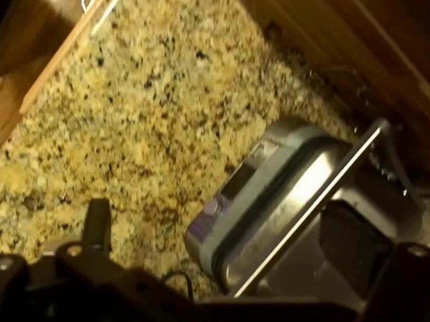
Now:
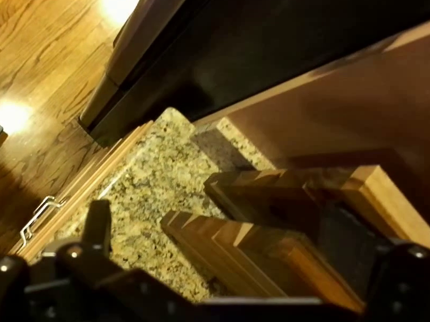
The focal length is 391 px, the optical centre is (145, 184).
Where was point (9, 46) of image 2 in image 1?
out of view
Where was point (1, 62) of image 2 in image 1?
out of view
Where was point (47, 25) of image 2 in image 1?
out of view
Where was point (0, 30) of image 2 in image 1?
out of view
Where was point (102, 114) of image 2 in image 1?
out of view
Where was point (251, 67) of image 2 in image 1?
out of view
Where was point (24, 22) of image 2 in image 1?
out of view
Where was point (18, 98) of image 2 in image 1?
out of view
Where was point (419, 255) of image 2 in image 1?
on the gripper
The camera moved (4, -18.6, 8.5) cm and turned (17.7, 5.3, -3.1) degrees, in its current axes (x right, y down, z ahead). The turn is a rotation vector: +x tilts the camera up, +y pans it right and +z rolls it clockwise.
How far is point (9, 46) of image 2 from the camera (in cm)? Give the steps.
Match in image 1: out of view, so can't triangulate
Depth ≈ 148.4 cm
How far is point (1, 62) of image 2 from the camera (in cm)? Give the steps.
Match in image 1: out of view, so can't triangulate
Depth ≈ 147.5 cm
